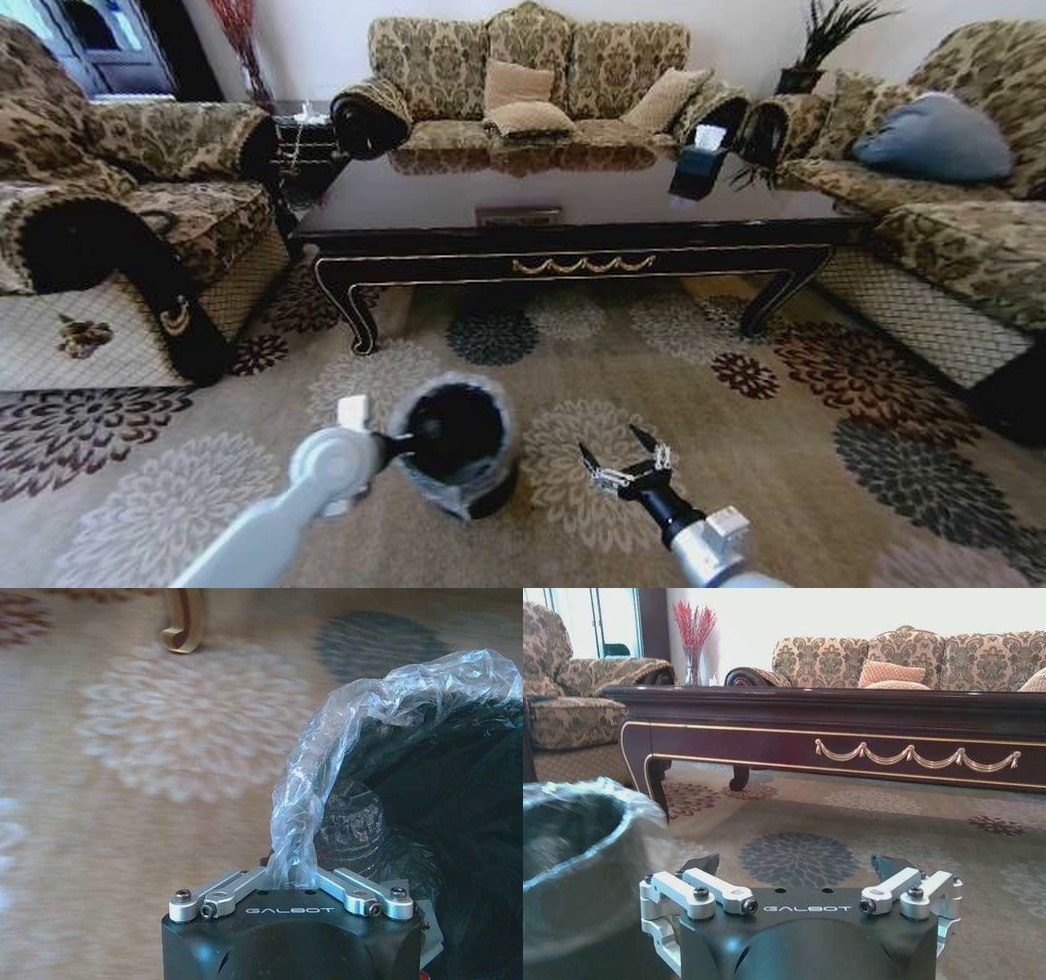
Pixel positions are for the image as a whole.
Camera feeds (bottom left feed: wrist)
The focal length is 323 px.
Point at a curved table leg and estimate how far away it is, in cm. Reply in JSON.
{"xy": [181, 625], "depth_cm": 65.4}
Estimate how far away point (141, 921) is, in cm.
42.8
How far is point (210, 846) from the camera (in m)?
0.491
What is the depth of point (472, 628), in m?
0.891
